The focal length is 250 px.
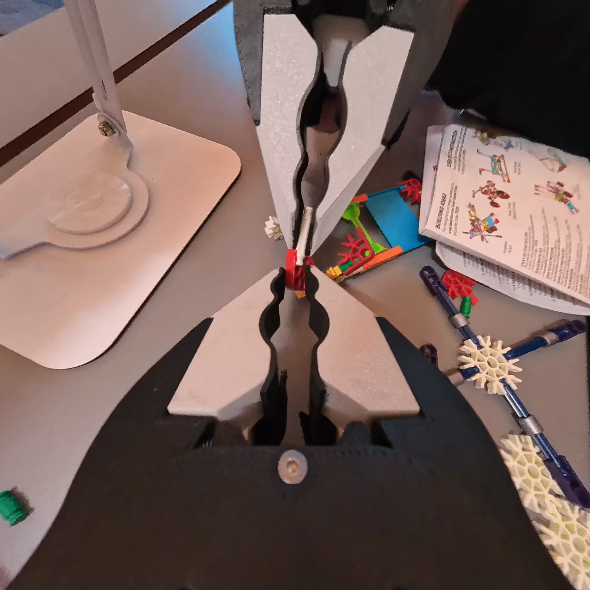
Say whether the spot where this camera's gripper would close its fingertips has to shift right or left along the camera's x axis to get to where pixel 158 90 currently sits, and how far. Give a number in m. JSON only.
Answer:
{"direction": "left", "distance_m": 0.153}

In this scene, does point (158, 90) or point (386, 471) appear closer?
point (386, 471)

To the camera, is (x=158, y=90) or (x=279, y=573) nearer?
(x=279, y=573)

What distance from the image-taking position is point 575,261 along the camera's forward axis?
0.607 ft

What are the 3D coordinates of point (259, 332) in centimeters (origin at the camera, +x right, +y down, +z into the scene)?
(-1.2, 1.3, 8.8)

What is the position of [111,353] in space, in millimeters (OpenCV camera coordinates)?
(-120, 38, 162)

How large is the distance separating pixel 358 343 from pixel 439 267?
0.531 ft

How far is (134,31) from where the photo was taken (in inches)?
12.76

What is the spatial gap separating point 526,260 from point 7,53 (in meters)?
0.576

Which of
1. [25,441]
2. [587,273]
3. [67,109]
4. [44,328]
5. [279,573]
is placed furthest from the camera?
[67,109]

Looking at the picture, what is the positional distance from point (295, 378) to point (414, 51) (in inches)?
6.89

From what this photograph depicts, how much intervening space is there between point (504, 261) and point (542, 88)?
160 millimetres

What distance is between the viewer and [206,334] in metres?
0.087

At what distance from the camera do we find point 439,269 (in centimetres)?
20.5

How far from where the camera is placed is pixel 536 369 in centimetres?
17.4

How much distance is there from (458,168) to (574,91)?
10.0cm

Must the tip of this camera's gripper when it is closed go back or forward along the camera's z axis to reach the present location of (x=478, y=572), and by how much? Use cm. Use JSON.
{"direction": "back", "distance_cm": 11.4}

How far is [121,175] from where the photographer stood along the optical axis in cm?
21.5

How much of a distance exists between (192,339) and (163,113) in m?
0.291

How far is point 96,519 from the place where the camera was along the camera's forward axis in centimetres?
4.6

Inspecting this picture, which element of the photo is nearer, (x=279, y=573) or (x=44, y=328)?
(x=279, y=573)

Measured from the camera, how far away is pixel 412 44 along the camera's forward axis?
4.03 inches

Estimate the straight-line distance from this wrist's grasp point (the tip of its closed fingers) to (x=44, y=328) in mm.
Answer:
170

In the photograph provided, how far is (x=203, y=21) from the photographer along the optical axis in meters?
0.346

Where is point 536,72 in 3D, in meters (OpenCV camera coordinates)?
(0.193, -0.178, 0.198)

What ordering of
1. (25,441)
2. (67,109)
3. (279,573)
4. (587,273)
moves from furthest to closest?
(67,109), (587,273), (25,441), (279,573)

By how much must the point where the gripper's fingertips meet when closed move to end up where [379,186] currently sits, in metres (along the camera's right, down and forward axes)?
(0.081, -0.089, 0.086)
